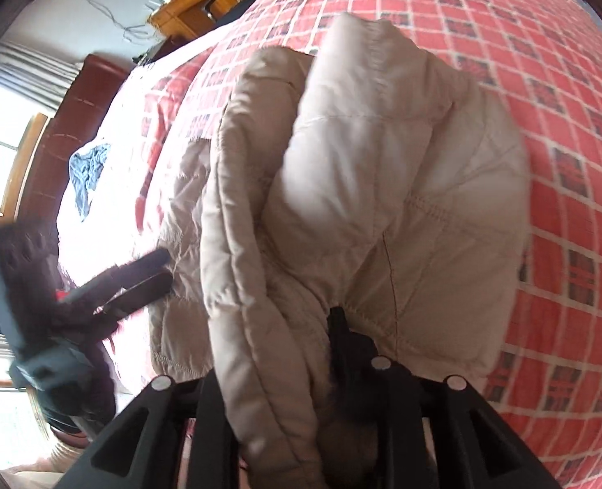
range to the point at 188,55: 419 mm
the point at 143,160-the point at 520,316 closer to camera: The point at 520,316
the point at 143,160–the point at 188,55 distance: 289 mm
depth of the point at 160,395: 62 mm
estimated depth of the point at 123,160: 420 mm
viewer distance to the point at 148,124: 382 mm
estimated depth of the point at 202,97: 329 mm
